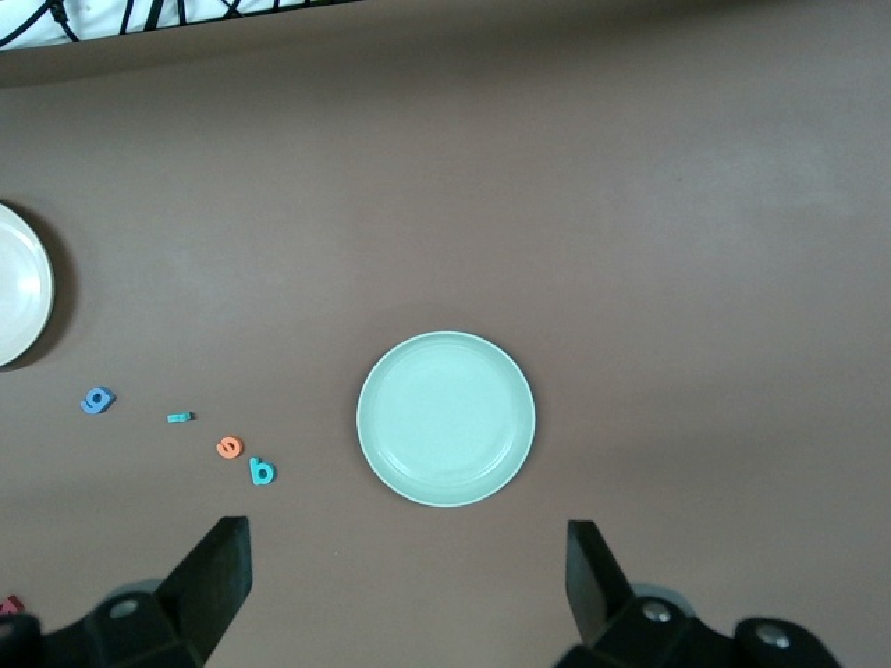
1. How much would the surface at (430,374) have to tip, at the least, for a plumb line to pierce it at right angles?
1 degree.
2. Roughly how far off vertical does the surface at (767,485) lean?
90 degrees.
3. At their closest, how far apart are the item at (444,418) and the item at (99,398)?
29 cm.
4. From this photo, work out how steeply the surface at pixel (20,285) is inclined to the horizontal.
3 degrees.
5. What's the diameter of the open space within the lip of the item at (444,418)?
19 cm.
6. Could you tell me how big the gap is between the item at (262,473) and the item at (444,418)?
11 cm.
